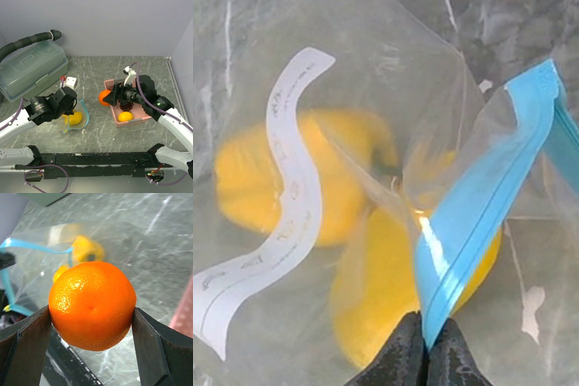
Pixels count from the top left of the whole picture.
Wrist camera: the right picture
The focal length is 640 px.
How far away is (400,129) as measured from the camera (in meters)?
0.363

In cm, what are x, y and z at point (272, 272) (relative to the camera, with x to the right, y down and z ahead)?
(-6.0, 4.4, 35.3)

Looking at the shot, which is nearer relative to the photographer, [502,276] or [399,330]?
[399,330]

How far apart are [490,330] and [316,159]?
0.142m

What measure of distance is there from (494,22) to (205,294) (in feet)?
0.743

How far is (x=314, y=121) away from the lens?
1.078ft

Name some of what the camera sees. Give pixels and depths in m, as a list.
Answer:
- white label (302, 203): 0.320 m

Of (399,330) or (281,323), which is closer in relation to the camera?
(399,330)

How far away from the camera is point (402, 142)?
36.2cm

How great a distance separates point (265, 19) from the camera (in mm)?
380

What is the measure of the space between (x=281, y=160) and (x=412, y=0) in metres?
0.126

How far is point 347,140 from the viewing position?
1.076ft

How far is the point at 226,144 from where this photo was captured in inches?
13.55

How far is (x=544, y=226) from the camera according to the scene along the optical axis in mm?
362

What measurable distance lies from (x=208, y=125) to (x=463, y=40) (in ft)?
0.505

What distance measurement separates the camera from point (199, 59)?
0.382 m

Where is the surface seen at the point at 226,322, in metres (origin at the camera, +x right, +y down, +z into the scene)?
(-0.090, 0.074, 0.368)
